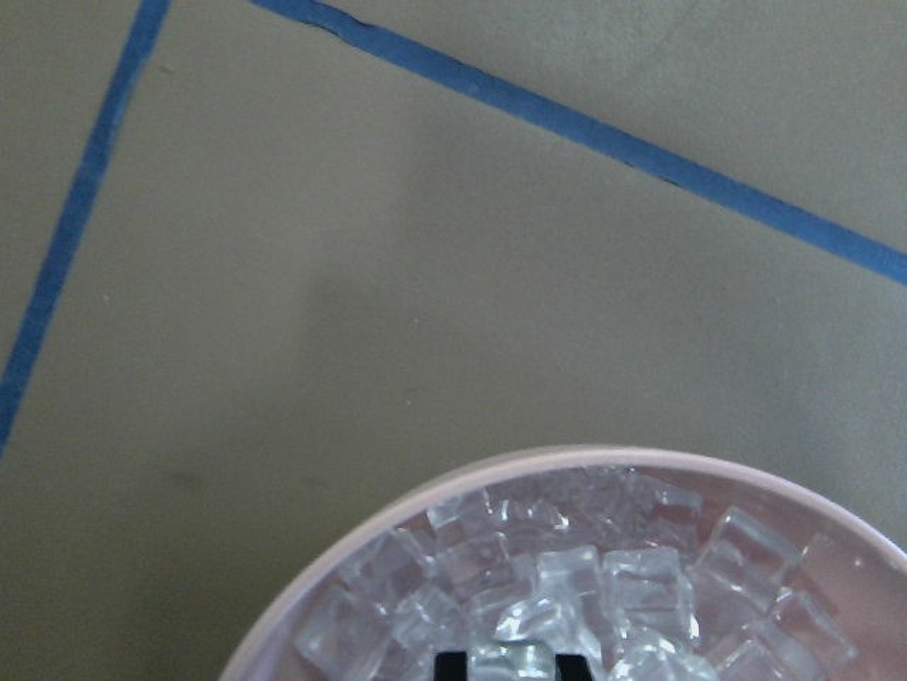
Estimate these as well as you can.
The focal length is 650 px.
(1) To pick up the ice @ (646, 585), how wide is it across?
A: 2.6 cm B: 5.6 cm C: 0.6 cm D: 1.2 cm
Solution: A
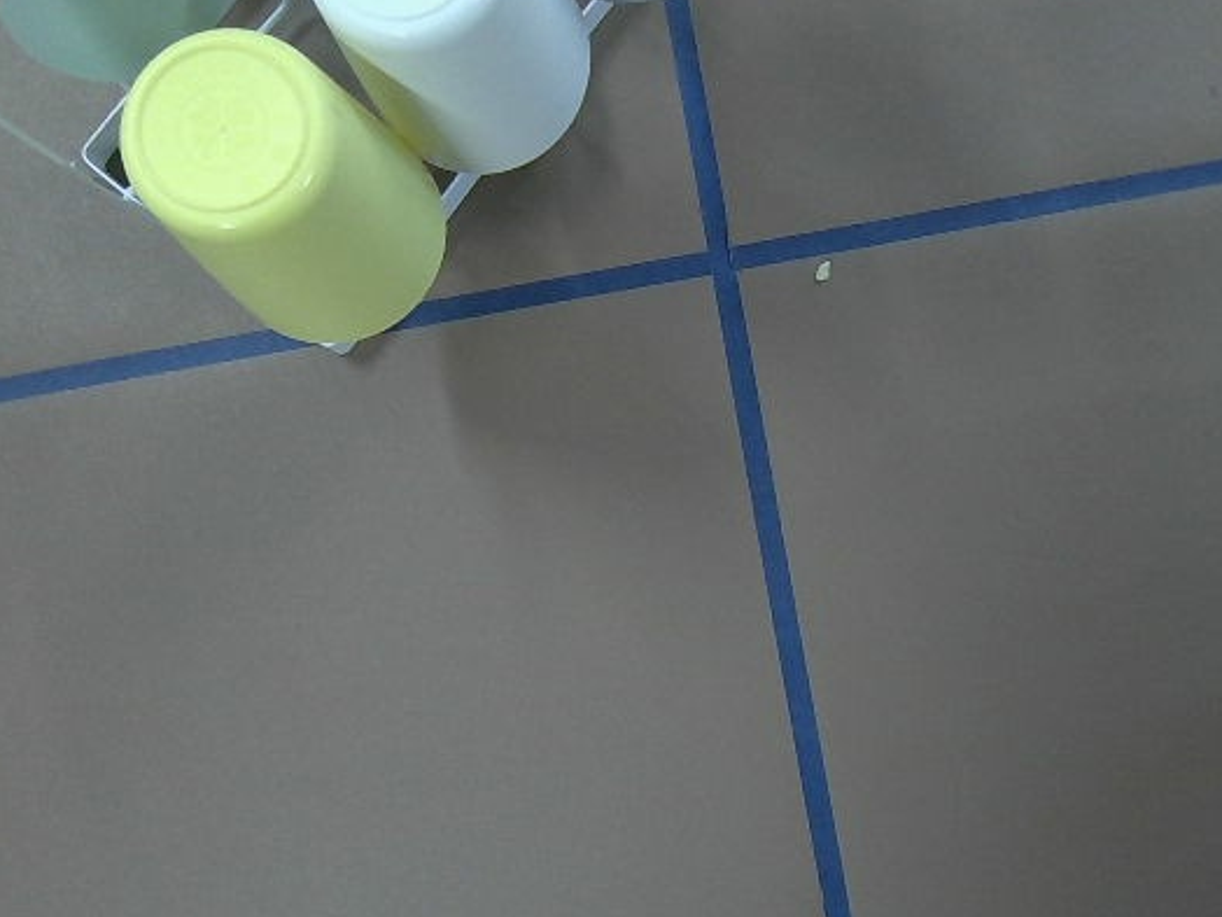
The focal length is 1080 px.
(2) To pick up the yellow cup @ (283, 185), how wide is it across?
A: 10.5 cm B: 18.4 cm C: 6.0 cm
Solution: C
